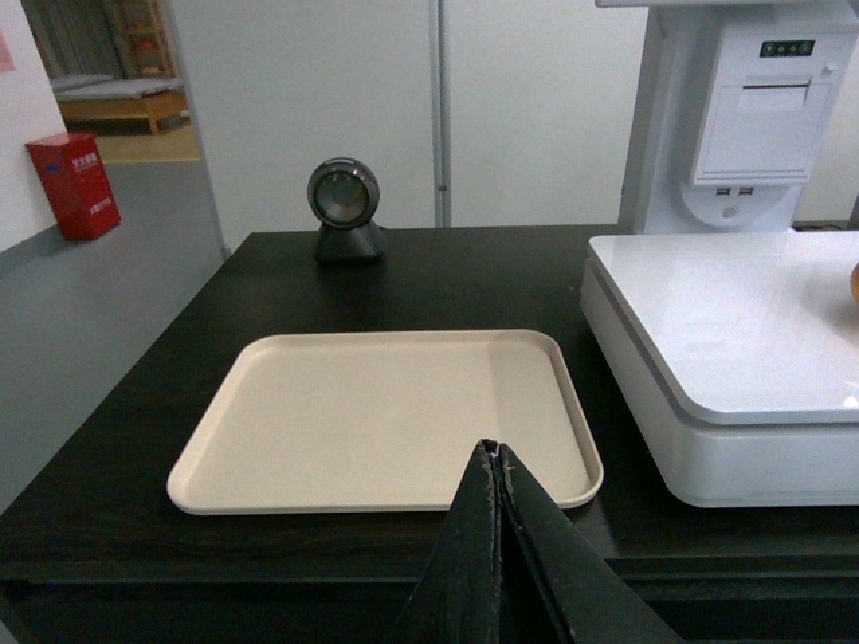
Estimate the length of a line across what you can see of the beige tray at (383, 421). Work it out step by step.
Physical size ≈ 30.7 cm
Edge pixels: (198, 425), (583, 418)
Size in the image = √((583 - 198)² + (425 - 418)²) = 385 px
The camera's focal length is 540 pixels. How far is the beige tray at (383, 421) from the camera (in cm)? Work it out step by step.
Distance = focal length · physical size / size in the image = 540 · 30.7 / 385 = 43.1 cm
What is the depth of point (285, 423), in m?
0.447
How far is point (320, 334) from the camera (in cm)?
54.9
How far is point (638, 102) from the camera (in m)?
0.615
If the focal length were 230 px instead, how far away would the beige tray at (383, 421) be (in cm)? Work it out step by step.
Distance = focal length · physical size / size in the image = 230 · 30.7 / 385 = 18.3 cm
